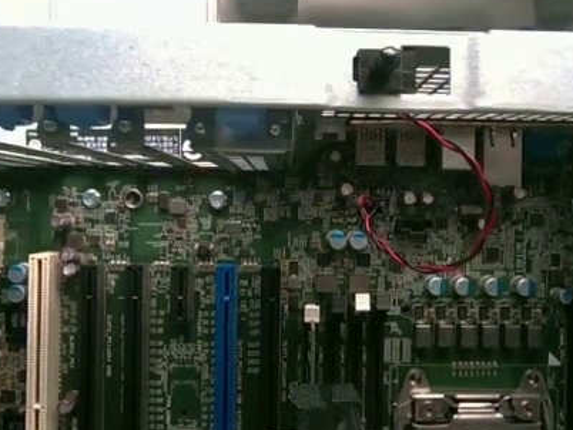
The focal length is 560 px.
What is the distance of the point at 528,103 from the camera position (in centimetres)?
11.2

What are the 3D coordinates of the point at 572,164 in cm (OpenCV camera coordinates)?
(13.6, -2.4, 26.3)

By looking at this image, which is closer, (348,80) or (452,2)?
(348,80)

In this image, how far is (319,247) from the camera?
263mm

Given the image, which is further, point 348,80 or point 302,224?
point 302,224

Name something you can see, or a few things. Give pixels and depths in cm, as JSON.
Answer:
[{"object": "motherboard", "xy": [271, 313], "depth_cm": 25.7}]

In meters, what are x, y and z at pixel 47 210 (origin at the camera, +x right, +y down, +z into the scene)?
(-0.111, -0.002, 0.262)

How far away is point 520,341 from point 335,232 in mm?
101

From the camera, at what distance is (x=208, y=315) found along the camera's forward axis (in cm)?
26.4

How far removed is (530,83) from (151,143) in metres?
0.102

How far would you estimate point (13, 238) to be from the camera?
262mm

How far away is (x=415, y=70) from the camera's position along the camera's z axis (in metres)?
0.113

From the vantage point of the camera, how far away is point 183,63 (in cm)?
11.1

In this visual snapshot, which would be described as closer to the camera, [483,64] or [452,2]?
[483,64]

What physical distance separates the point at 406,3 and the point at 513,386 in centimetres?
19.4

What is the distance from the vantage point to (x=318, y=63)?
0.112 metres

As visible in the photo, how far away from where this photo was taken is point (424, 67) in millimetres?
113

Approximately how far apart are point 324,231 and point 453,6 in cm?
13.2
